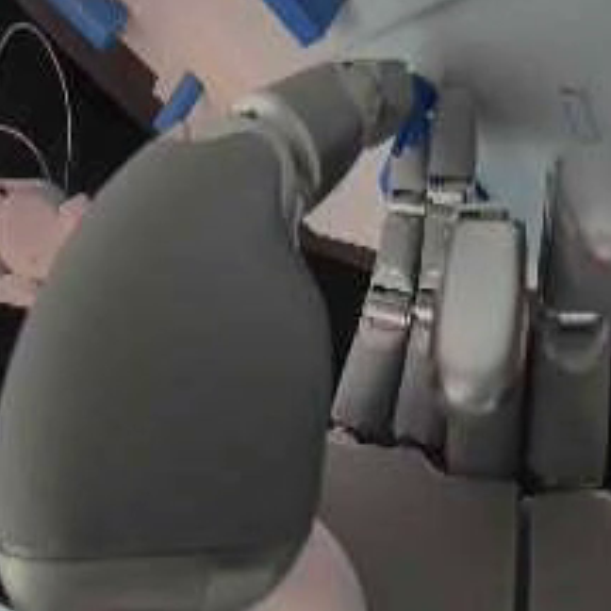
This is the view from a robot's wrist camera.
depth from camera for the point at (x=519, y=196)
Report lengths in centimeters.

14.8 centimeters

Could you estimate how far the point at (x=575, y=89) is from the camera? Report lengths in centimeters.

8.8 centimeters

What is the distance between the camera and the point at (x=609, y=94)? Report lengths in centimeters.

8.1 centimeters

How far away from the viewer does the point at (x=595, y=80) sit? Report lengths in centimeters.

8.0 centimeters

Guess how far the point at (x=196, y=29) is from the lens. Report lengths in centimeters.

19.8 centimeters

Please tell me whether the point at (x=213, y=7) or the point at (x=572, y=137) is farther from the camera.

the point at (x=213, y=7)

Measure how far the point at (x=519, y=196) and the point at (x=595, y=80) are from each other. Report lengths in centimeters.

6.9 centimeters

